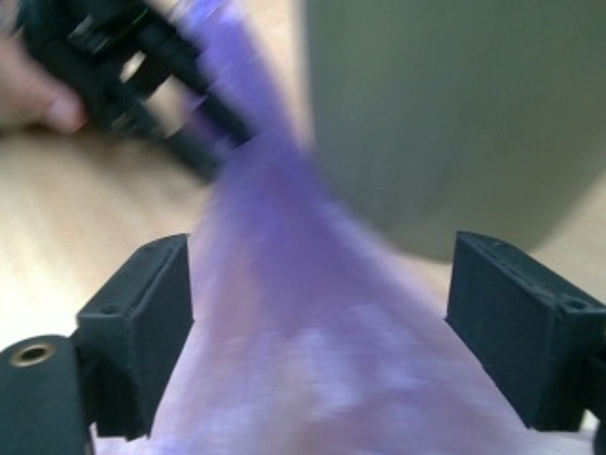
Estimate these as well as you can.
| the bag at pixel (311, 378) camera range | 18 cm |
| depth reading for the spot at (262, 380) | 18 cm |
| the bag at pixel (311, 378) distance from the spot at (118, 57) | 20 cm |
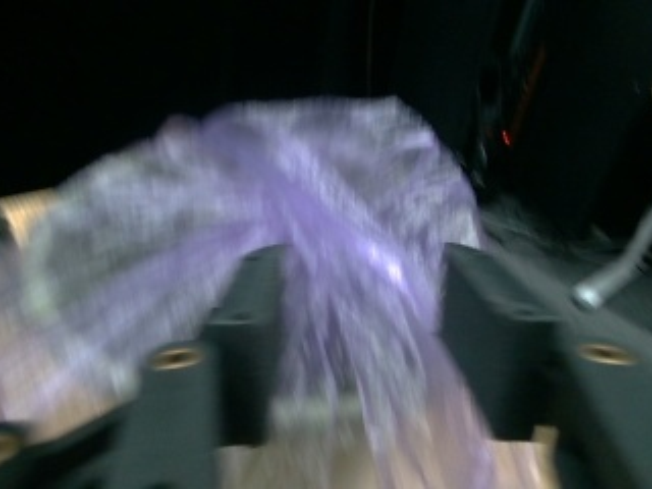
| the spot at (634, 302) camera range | 162 cm |
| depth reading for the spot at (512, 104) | 193 cm |
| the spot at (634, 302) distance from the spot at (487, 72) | 105 cm |
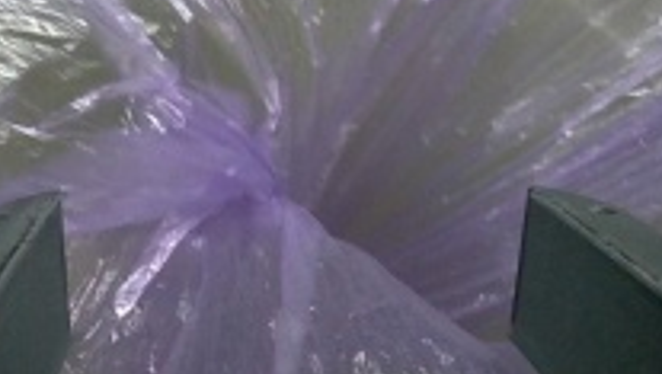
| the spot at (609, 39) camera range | 16 cm |
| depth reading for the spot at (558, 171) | 17 cm |
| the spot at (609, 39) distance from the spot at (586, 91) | 1 cm |
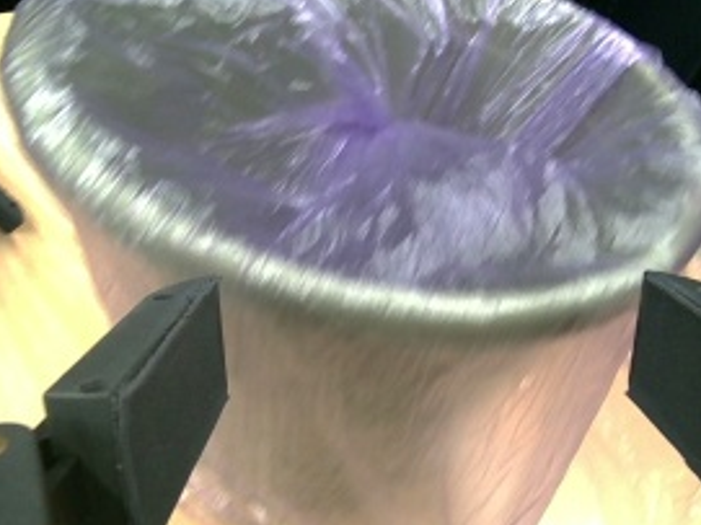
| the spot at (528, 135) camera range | 23 cm |
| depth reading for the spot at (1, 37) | 49 cm |
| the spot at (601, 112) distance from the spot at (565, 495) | 20 cm |
